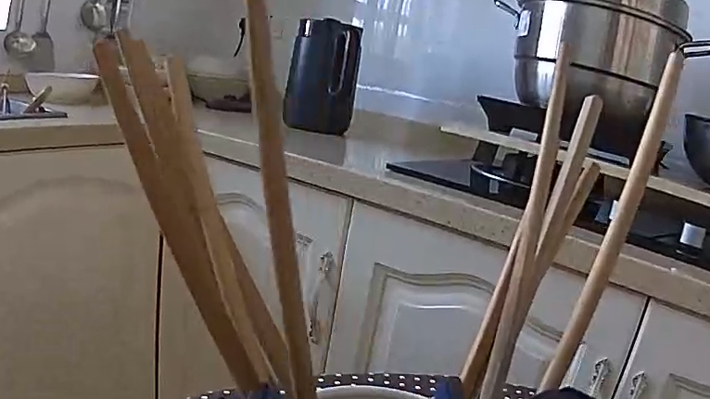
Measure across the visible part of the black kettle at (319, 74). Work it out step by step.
Actual size ≈ 13.7 cm
Edges: (290, 70), (357, 81)
Apparent size = sqrt((357 - 290)^2 + (81 - 70)^2) = 68 px
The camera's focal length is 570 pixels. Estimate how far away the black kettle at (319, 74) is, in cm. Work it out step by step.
Depth = focal length * actual size / apparent size = 570 * 13.7 / 68 = 114.8 cm
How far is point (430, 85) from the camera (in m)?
1.309
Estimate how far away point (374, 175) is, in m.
0.752
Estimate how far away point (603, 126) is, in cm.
76.3
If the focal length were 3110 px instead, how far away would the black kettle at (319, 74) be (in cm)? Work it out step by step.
Depth = focal length * actual size / apparent size = 3110 * 13.7 / 68 = 626.6 cm
